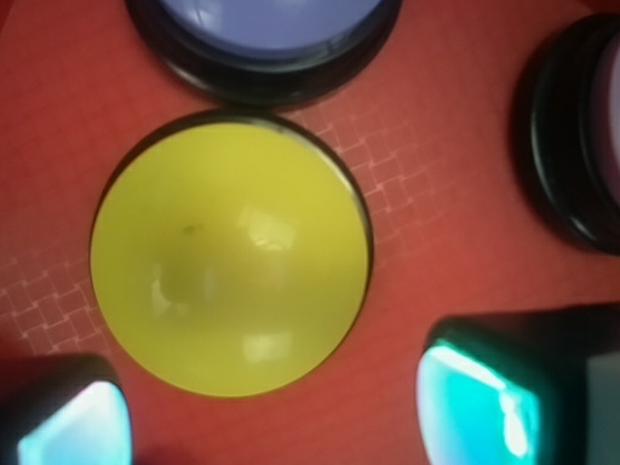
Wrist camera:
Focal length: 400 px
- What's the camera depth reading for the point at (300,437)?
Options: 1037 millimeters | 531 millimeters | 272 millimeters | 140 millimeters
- 140 millimeters
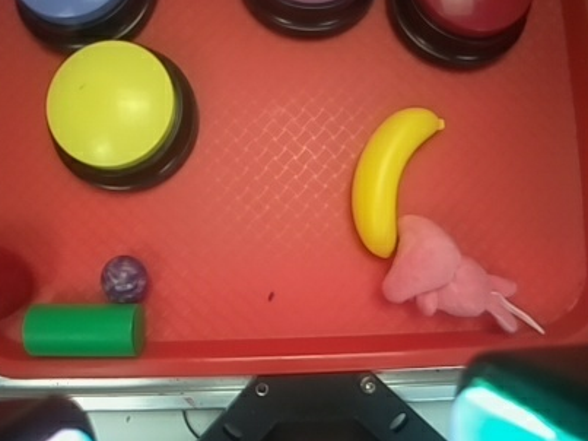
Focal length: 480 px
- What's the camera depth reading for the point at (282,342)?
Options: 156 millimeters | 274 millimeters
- 274 millimeters
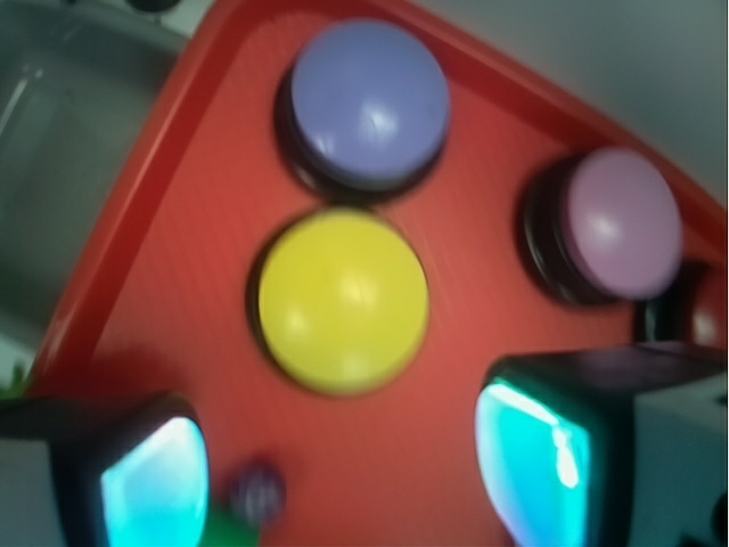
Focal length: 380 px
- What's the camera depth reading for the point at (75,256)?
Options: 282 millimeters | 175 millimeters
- 175 millimeters
